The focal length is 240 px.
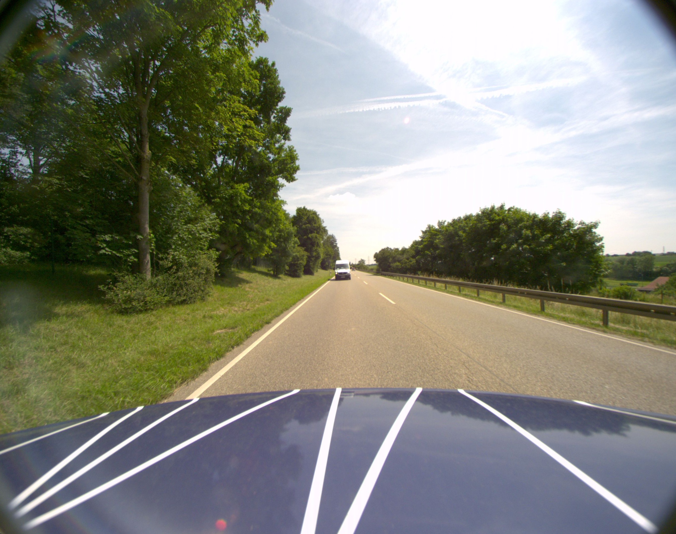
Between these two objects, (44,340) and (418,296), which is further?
(418,296)

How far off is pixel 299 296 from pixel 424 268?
142 feet

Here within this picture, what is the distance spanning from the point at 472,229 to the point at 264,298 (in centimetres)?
2507

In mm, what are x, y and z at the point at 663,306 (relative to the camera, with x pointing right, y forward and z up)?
(37178, 27183, -4184)

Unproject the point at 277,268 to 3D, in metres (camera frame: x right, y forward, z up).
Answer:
(-7.86, 30.18, 0.20)

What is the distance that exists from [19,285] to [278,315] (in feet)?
29.2

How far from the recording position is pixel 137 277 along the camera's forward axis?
30.7 feet

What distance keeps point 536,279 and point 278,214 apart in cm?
2275

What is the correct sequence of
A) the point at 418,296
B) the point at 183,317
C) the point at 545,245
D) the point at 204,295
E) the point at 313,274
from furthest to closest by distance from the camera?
the point at 313,274 > the point at 545,245 > the point at 418,296 > the point at 204,295 > the point at 183,317

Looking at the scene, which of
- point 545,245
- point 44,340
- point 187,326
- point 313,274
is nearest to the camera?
point 44,340

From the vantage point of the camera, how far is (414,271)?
43.8 m

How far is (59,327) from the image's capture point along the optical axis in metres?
6.26

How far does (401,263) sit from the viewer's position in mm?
44627

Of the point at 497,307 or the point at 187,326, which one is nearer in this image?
the point at 187,326

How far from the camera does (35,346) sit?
535 centimetres

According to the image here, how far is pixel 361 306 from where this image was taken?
10149 millimetres

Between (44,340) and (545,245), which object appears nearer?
(44,340)

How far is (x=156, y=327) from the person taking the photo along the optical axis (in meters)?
7.37

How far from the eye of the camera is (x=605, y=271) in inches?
796

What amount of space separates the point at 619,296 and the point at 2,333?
54.3 m

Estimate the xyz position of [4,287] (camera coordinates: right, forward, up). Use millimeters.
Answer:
(-10569, 7500, -576)

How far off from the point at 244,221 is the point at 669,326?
19.1m

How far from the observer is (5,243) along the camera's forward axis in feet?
42.9
